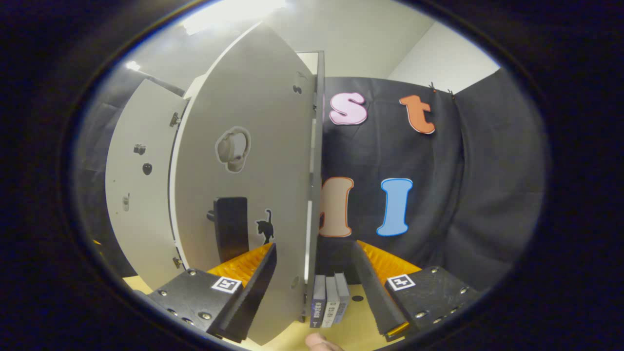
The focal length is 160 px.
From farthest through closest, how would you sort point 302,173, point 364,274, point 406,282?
point 302,173 > point 364,274 > point 406,282

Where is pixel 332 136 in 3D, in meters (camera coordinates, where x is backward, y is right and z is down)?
(-0.716, 0.092, -0.231)

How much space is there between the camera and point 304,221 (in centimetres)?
30.2

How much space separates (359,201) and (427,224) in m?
0.388

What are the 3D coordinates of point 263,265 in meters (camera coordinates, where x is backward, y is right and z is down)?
(-0.099, -0.038, 0.076)

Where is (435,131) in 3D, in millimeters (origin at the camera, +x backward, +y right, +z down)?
(-586, 630, -278)

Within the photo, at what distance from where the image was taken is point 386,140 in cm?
65.8

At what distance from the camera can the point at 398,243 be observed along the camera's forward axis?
24.27 inches

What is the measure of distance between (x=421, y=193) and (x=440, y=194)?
0.381 ft

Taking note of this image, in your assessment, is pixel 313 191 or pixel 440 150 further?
pixel 440 150

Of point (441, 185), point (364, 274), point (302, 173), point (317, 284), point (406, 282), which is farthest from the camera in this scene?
point (441, 185)

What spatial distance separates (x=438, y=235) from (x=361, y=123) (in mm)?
775

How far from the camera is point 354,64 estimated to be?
155.3 cm

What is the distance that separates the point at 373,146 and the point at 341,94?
378 mm

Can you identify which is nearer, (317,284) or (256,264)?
(256,264)

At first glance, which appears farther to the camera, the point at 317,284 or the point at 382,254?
the point at 317,284

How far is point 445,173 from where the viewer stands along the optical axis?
56.1 centimetres

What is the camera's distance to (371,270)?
87mm

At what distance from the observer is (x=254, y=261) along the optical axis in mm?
102

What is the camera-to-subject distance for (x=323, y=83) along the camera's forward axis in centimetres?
32.7

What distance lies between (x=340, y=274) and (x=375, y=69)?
8.533 ft

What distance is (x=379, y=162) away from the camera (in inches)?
26.02

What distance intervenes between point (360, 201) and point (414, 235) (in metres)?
0.351
